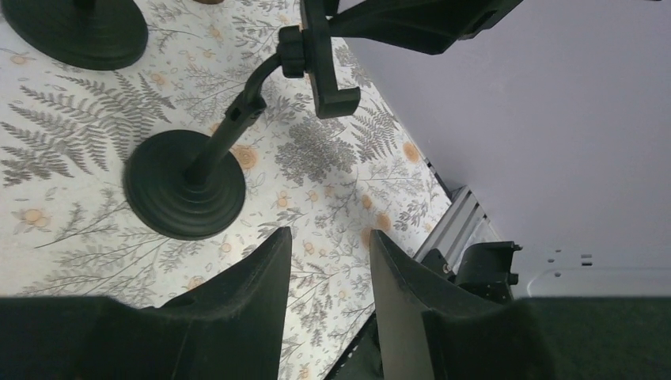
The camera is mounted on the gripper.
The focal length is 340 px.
Where does the stand near (89, 33) sit laterally compared with the fingertips? No need to be exact. Reply in plain English. Answer: Roughly 9 inches to the left for the stand near (89, 33).
How much does the wrist need to advance for the fingertips to be even with the stand near (89, 33)? No need to be exact. Reply in plain English. Answer: About 9 inches, forward only.
